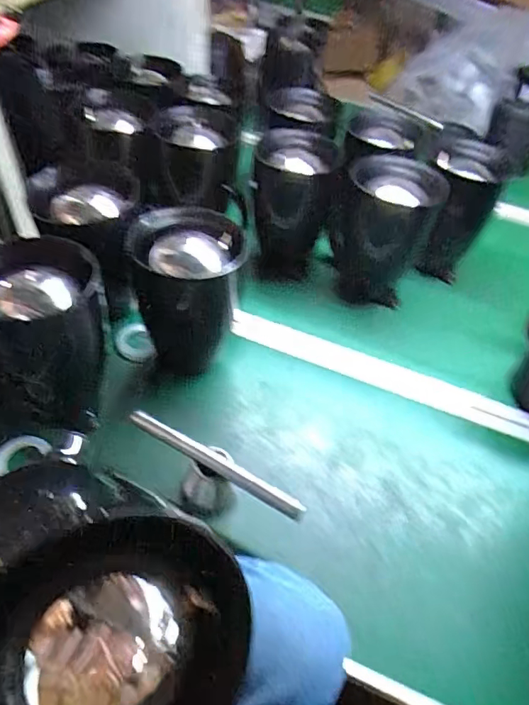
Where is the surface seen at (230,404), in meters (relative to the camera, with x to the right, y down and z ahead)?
(-0.043, 0.066, 0.621)

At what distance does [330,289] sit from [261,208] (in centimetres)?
18.7

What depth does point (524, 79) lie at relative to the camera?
1.778m

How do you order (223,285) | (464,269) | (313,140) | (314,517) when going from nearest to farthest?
(314,517) → (223,285) → (313,140) → (464,269)

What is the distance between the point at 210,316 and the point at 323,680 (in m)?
0.416

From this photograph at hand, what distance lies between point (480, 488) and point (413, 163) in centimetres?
48.5

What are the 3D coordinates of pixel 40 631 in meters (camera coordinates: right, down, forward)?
(-0.096, 0.120, 0.210)

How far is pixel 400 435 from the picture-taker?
619 millimetres

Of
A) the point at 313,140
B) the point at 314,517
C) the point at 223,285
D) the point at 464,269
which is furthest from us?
the point at 464,269

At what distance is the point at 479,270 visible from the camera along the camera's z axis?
844 mm

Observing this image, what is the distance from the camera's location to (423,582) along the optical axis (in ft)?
1.685

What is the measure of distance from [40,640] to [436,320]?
83.8cm

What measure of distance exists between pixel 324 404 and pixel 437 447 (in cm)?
14.9

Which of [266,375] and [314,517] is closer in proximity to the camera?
[314,517]

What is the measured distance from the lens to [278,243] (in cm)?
83.6

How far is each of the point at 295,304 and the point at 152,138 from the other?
366 mm

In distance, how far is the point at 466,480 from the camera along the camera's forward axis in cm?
58.0

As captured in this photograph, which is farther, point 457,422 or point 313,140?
point 313,140

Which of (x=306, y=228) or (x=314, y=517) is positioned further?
(x=306, y=228)

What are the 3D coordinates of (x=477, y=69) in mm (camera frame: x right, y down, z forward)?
(751, -995, 1725)

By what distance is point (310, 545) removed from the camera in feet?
1.710

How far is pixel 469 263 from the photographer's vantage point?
839 mm

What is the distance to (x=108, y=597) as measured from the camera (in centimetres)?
22.3
